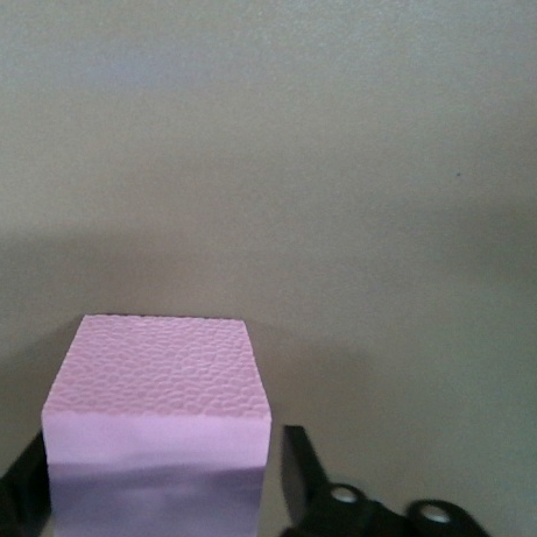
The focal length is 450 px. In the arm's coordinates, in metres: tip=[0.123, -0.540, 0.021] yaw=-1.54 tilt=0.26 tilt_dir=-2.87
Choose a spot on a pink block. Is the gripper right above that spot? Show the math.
Pink block: at (157, 412)
Where the gripper would land: (175, 455)
Offset right in the picture ≈ -0.004 m
Offset up in the picture ≈ 0.043 m
Picture right, in the arm's axes = (cos(yaw), sin(yaw)) = (cos(-1.54), sin(-1.54)) = (0.031, -1.000)
Picture up, in the arm's axes = (-sin(yaw), cos(yaw)) = (1.000, 0.031)
Move = offset right × picture right + offset up × picture up = -0.004 × (0.031, -1.000) + 0.043 × (1.000, 0.031) = (0.043, 0.005) m
Goal = tip + move = (0.123, -0.540) + (0.043, 0.005) = (0.166, -0.535) m
Length of the move = √(0.043² + 0.005²) = 0.043 m
Lined up (within 0.02 m)? 0.043 ≥ 0.02, so no
